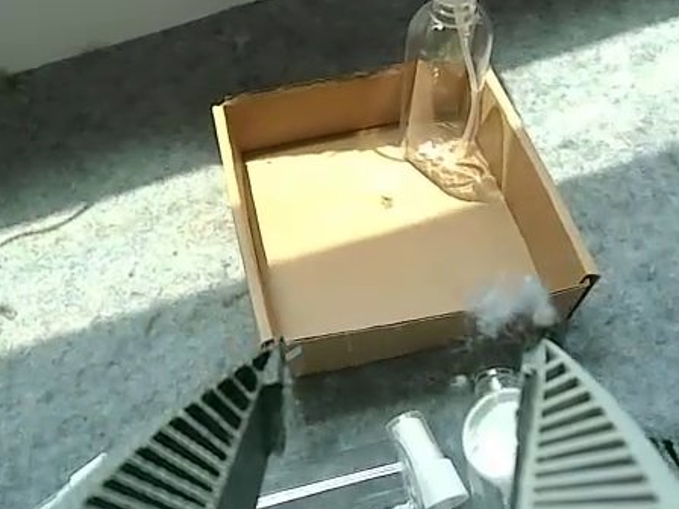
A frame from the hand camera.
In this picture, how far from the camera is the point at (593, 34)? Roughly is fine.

40 centimeters

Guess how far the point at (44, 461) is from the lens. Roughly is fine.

29 centimeters

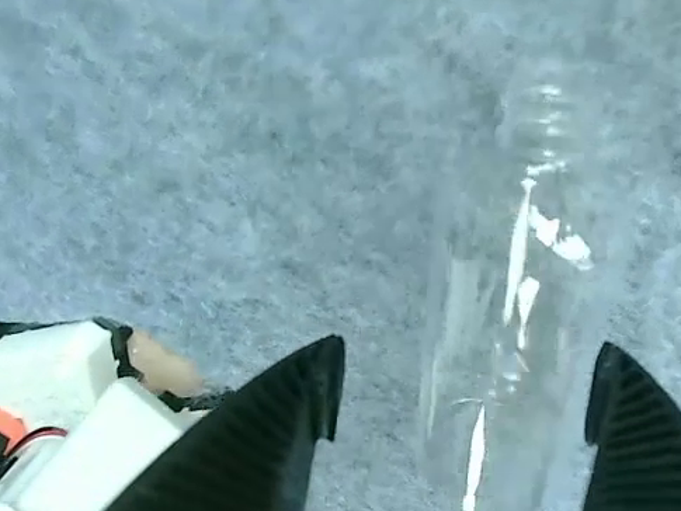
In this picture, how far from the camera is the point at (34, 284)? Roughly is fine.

23 centimeters

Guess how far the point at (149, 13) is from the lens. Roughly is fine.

16 centimeters

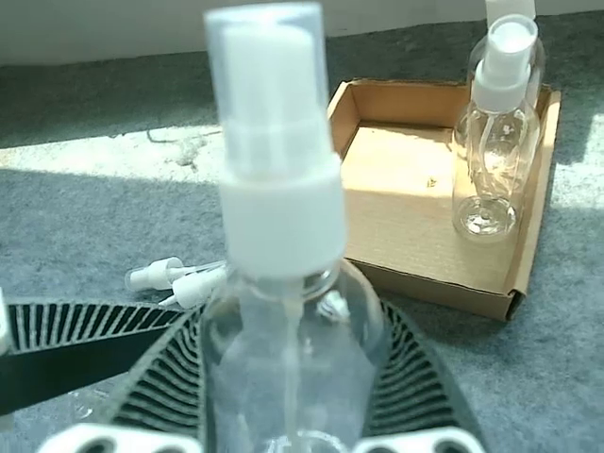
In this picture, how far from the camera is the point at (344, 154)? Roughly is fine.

34 centimeters

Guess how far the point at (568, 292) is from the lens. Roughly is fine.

24 centimeters

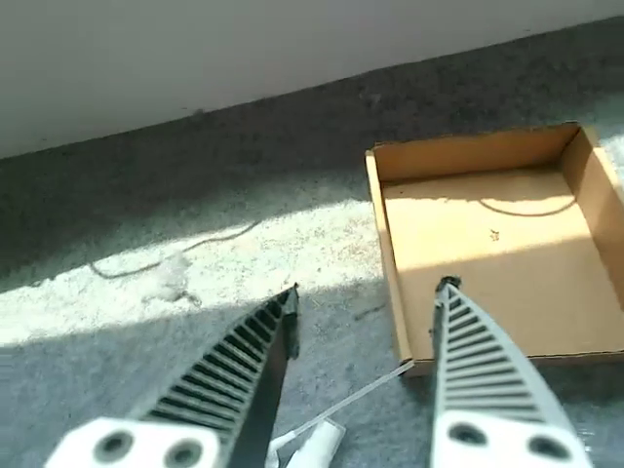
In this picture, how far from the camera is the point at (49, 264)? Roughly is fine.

34 centimeters

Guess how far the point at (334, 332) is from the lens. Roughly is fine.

29 centimeters

